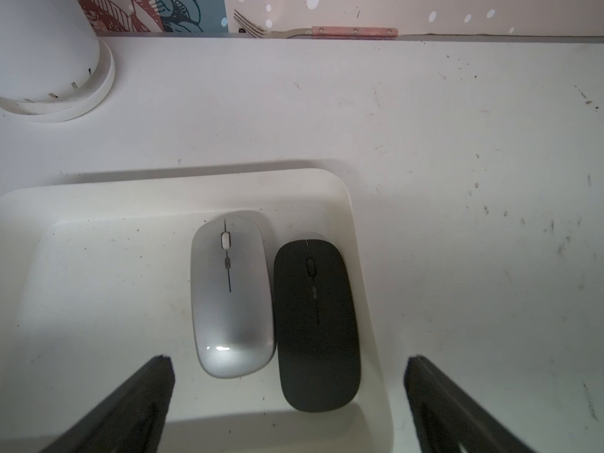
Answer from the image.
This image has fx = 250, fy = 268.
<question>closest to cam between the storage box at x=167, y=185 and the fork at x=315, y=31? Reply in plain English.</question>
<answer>Of the storage box at x=167, y=185 and the fork at x=315, y=31, the camera is closer to the storage box.</answer>
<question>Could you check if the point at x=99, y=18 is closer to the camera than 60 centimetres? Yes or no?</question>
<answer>yes</answer>
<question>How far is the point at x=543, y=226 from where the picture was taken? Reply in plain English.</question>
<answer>Measured from the camera, the point at x=543, y=226 is 25.4 centimetres away.</answer>
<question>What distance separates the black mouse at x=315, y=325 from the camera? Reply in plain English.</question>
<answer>Relative to the camera, the black mouse at x=315, y=325 sits at a depth of 17.8 centimetres.</answer>
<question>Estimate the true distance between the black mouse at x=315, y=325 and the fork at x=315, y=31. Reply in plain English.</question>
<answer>The direct distance between the black mouse at x=315, y=325 and the fork at x=315, y=31 works out to 35.5 centimetres.</answer>
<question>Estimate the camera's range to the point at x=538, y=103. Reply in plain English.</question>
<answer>From the lens, the point at x=538, y=103 is about 31.2 centimetres away.</answer>
